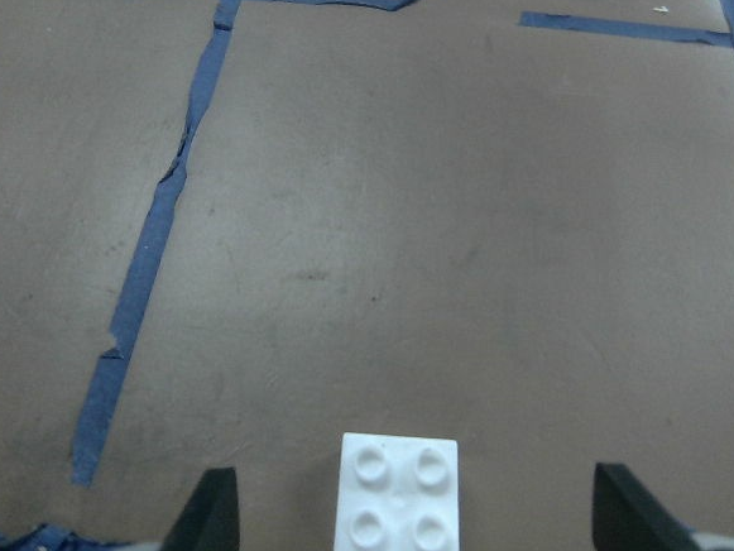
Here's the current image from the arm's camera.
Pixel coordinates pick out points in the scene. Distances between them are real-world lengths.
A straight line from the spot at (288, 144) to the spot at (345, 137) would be 23 mm long.
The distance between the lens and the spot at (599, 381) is 194 mm.
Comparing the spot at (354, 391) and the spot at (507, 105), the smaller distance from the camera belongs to the spot at (354, 391).
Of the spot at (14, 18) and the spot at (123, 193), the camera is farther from the spot at (14, 18).
